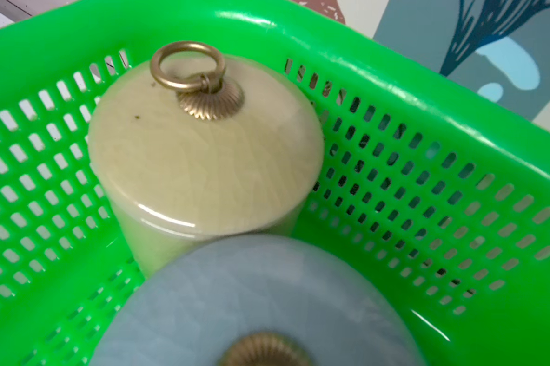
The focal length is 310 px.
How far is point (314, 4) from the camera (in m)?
0.17
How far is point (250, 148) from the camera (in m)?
0.10
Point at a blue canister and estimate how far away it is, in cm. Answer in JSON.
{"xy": [257, 284], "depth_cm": 6.7}
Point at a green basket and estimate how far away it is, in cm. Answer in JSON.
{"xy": [530, 258], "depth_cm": 12.7}
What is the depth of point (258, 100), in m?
0.10
